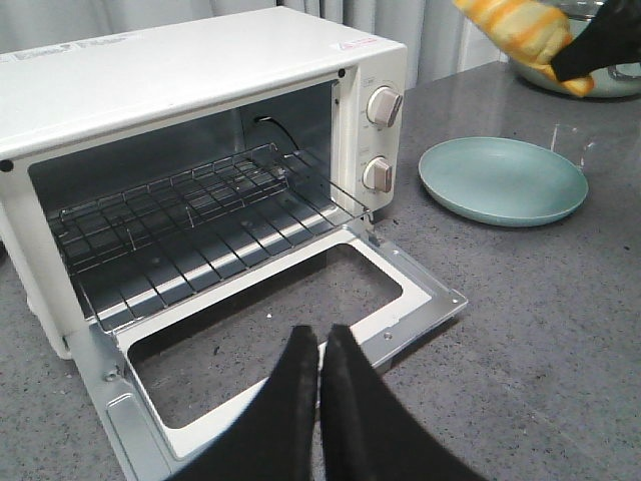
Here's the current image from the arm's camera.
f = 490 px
Relative to the gripper, the bread at pixel (x=528, y=29) is on the right.
The distance between the camera and the bread at pixel (x=528, y=29) comes out to 42.7 centimeters.
In the wrist camera frame, the gripper points at the bread at pixel (x=528, y=29) by going up.
